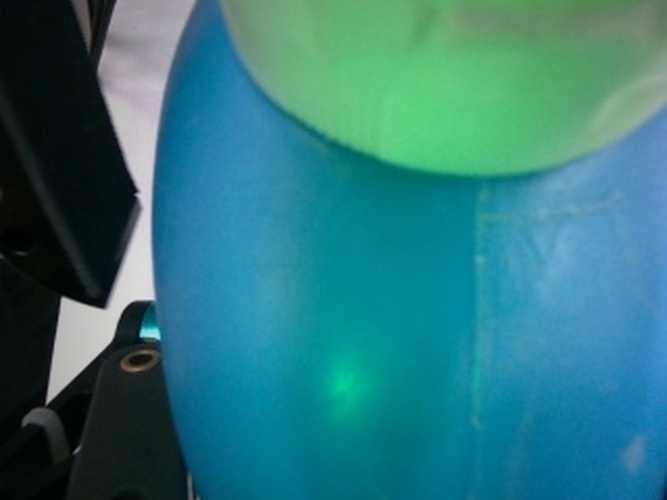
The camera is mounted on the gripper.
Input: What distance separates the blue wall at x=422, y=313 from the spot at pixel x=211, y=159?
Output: 3.3 cm
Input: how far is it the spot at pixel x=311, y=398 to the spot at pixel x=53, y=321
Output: 38.7 cm
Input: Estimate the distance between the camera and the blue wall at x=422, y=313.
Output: 5.6 cm
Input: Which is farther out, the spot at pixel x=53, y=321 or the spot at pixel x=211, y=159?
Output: The spot at pixel x=53, y=321
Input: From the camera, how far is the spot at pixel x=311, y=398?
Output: 5.8 cm
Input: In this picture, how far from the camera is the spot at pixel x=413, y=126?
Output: 5.5 cm
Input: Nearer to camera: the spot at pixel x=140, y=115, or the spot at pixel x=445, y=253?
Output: The spot at pixel x=445, y=253
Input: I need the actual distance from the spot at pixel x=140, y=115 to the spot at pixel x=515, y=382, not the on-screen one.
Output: 31.8 cm
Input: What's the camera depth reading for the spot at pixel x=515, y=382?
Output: 5.7 cm
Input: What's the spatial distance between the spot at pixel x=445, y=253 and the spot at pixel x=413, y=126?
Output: 1.6 cm
